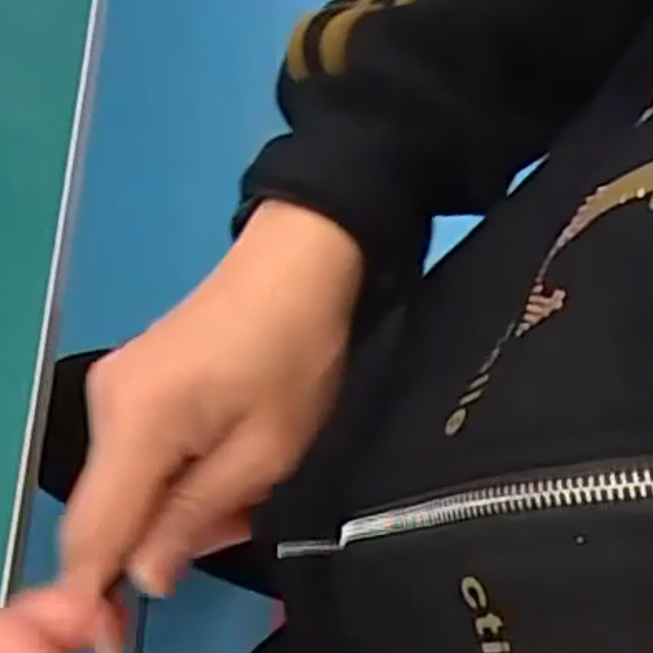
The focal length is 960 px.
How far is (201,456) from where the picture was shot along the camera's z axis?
0.28 m

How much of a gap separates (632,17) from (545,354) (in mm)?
122

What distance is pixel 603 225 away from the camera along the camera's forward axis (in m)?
0.22

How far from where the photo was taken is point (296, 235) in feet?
0.99

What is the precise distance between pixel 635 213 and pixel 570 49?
3.94 inches

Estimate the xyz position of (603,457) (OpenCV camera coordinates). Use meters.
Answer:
(0.058, 0.027, 0.203)

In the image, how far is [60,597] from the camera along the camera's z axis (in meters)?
0.20

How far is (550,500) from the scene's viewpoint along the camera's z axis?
211 millimetres

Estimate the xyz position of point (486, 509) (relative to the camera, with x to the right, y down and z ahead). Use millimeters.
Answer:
(37, 42, 225)

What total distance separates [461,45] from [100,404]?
154 mm

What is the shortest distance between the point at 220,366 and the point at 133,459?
0.04 m

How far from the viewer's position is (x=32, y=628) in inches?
7.38

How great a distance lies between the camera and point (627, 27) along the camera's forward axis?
0.947 feet

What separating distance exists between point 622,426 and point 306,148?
0.476 feet

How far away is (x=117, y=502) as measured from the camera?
0.889ft

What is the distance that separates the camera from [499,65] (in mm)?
298

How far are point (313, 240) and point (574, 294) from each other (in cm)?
10.1

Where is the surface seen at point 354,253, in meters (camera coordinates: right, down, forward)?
(0.009, -0.023, 0.303)
